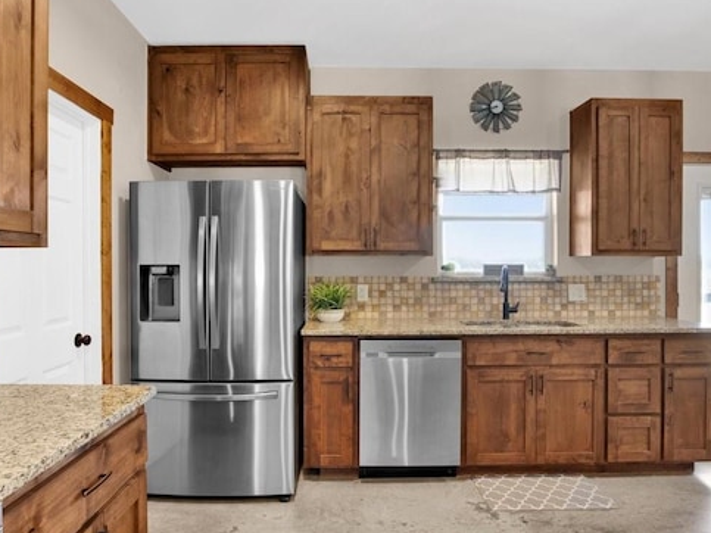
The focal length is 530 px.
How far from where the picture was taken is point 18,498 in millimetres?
1044

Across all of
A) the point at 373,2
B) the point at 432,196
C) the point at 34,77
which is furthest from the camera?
the point at 432,196

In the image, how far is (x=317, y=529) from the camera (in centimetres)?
263

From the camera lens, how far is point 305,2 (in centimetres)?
286

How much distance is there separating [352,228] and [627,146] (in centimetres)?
189

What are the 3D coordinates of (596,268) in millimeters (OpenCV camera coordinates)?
(1763, 17, 3922)

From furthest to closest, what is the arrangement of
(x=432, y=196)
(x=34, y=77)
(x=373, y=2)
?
(x=432, y=196)
(x=373, y=2)
(x=34, y=77)

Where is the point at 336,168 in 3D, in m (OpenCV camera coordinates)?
(-0.13, -0.65, 3.49)

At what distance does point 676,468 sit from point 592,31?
275cm

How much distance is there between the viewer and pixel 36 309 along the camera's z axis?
7.26 ft

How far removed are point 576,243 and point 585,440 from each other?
52.6 inches

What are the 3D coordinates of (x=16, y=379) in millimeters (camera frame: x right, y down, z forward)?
(-1370, 456, 2083)

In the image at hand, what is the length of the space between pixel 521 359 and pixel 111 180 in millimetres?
2578

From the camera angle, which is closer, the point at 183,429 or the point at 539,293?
the point at 183,429

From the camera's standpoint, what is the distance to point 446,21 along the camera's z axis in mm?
3119

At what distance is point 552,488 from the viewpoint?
10.2ft

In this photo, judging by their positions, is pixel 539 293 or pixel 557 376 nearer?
pixel 557 376

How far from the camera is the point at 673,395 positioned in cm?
331

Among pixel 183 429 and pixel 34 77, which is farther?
pixel 183 429

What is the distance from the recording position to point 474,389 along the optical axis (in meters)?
3.23

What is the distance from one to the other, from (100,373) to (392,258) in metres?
2.06

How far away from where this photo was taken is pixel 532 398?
325cm

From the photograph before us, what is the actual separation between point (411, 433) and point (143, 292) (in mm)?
1762
